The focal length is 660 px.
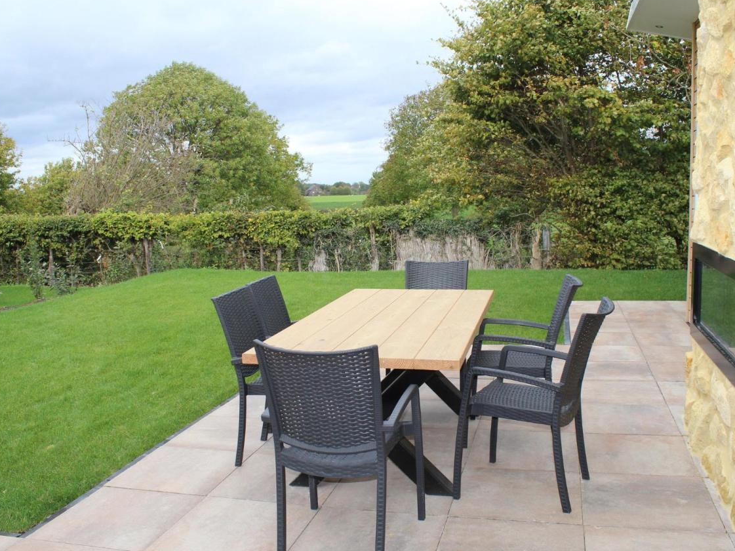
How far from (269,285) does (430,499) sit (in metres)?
1.97

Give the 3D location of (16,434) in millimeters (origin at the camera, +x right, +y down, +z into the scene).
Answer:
(-2328, 1058, 4428)

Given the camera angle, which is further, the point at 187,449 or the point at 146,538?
the point at 187,449

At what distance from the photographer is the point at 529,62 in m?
10.8

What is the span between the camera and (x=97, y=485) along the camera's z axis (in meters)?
3.48

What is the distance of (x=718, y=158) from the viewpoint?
9.80 ft

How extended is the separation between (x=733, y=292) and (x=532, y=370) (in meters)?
1.28

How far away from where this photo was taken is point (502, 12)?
35.6 feet

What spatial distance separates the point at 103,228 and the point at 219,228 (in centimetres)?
227

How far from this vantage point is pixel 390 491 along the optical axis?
325 cm

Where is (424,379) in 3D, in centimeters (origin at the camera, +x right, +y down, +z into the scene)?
(31, 57, 363)

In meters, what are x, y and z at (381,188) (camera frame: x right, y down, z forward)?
(0.64, -3.87, 29.41)

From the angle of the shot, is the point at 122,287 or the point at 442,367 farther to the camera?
the point at 122,287

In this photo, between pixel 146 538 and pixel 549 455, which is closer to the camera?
pixel 146 538

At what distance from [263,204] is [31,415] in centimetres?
2623

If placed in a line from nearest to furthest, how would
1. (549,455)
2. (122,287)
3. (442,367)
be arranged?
1. (442,367)
2. (549,455)
3. (122,287)

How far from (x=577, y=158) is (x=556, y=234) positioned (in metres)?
1.46

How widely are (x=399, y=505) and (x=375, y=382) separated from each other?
0.90 metres

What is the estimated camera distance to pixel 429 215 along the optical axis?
38.7 ft

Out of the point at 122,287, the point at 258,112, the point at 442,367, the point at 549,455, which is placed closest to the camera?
the point at 442,367

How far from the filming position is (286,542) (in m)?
2.73

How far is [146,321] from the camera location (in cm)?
799

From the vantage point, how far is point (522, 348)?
3.55 m
